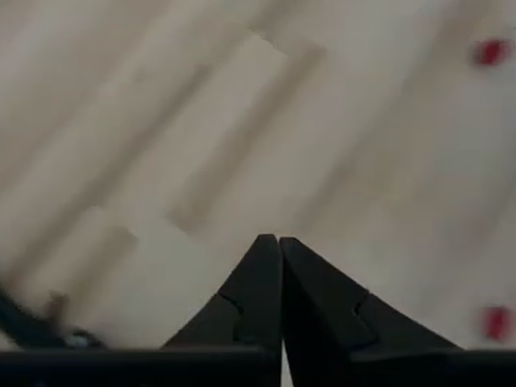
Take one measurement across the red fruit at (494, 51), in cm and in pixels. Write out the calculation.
Actual span ≈ 3.1 cm
Edges: (476, 51), (511, 51)
Span in the image = 511 − 476 = 35 px
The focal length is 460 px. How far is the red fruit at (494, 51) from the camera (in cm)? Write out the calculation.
Depth = focal length × actual span / span in the image = 460 × 3.1 / 35 = 40.7 cm
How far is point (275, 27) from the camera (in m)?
0.397
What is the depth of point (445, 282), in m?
0.384
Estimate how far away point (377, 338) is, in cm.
6.0
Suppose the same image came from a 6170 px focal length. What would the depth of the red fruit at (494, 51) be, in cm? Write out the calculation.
Depth = focal length × actual span / span in the image = 6170 × 3.1 / 35 = 546.5 cm
